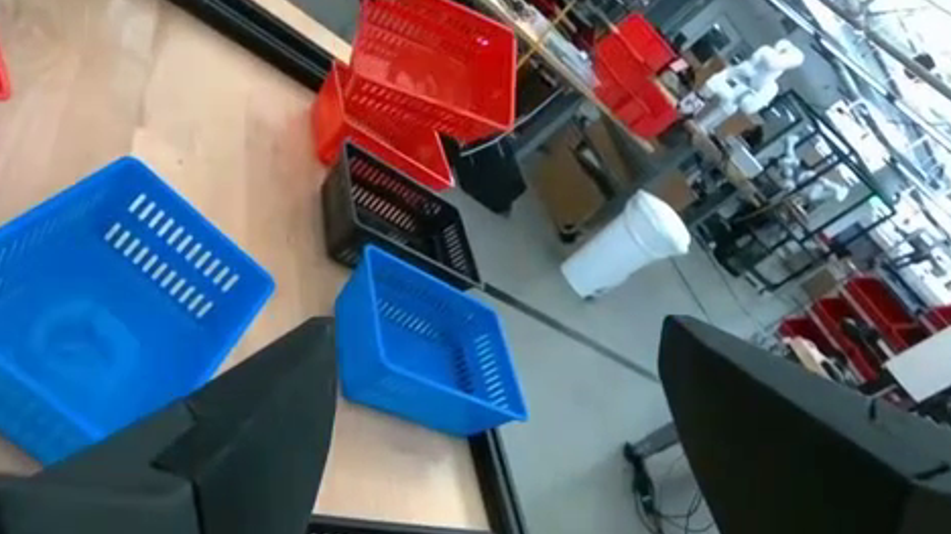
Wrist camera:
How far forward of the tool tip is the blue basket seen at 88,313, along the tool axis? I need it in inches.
8.6
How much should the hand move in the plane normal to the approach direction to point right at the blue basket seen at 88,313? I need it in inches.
left: 7.9 and down: 4.4
